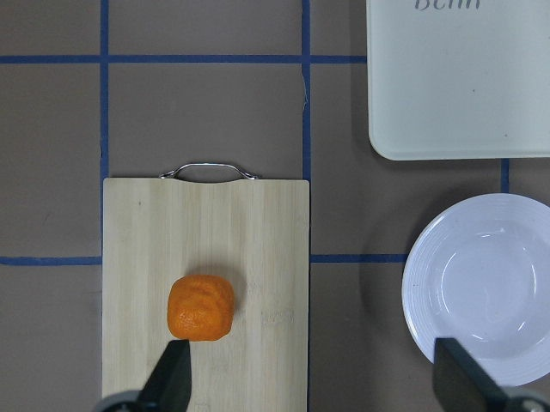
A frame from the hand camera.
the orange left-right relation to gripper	left
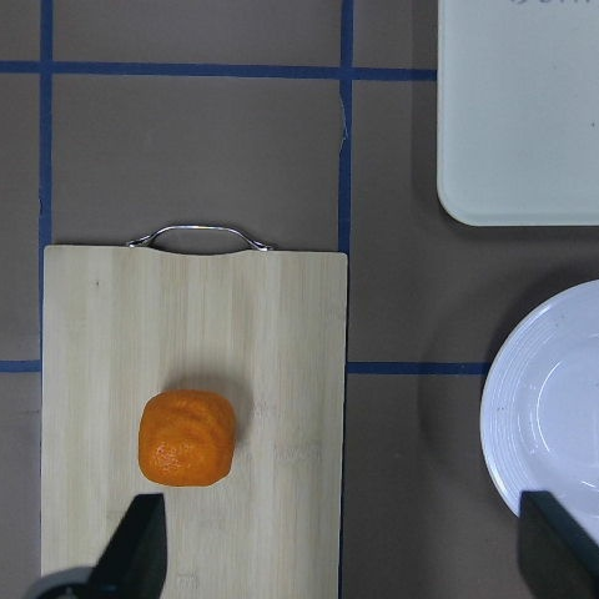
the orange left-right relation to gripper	left
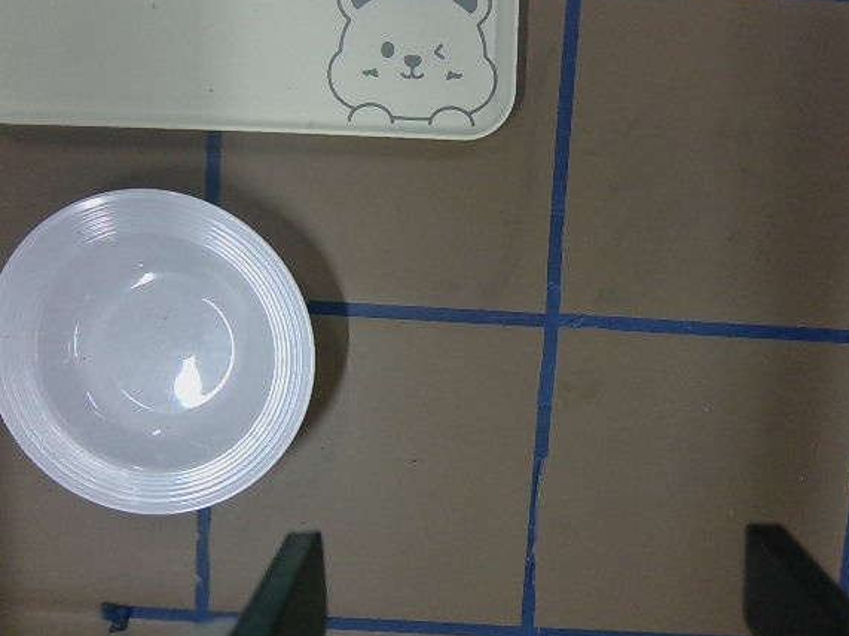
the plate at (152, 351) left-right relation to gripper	left
